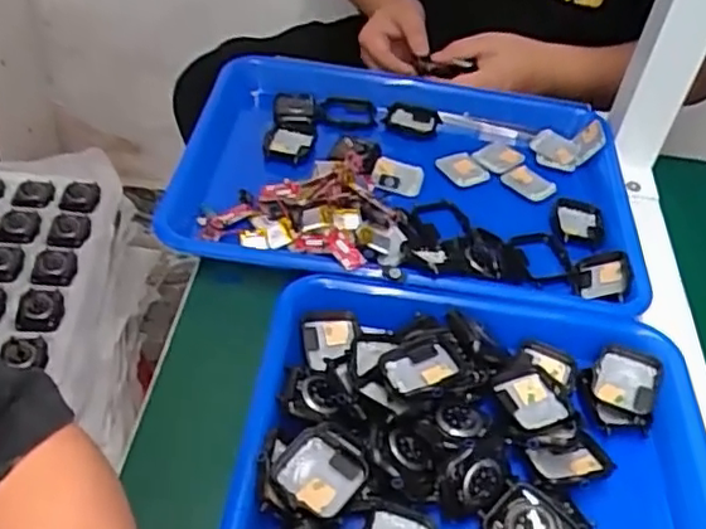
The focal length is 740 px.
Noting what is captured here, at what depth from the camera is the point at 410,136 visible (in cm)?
62.9

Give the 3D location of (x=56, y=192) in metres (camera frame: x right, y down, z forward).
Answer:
(-0.309, -0.076, 0.770)

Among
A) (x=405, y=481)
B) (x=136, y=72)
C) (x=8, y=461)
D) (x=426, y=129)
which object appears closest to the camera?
(x=8, y=461)

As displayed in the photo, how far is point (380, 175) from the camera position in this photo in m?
0.563

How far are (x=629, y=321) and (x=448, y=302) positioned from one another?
0.114m

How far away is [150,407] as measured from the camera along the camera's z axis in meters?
0.498

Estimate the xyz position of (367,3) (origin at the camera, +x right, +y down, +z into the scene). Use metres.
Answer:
(0.019, -0.345, 0.974)

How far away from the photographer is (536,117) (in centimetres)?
62.9

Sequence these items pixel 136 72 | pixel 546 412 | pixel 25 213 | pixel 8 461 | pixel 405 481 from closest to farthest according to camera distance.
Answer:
pixel 8 461, pixel 405 481, pixel 546 412, pixel 25 213, pixel 136 72

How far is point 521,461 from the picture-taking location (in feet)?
1.333

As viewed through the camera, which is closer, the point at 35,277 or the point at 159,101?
the point at 35,277

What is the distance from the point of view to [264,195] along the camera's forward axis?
0.526 meters

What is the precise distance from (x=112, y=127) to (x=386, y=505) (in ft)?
3.843

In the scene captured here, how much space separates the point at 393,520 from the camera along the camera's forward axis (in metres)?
0.372

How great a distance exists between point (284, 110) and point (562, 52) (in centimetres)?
30.9

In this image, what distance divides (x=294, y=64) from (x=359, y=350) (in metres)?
0.305

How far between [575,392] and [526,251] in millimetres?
132

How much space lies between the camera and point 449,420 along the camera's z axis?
15.54 inches

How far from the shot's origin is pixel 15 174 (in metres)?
0.798

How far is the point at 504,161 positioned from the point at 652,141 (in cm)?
11.8

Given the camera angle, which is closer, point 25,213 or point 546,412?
point 546,412

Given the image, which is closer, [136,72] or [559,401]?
[559,401]

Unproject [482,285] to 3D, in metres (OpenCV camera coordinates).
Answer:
(0.082, 0.013, 0.471)
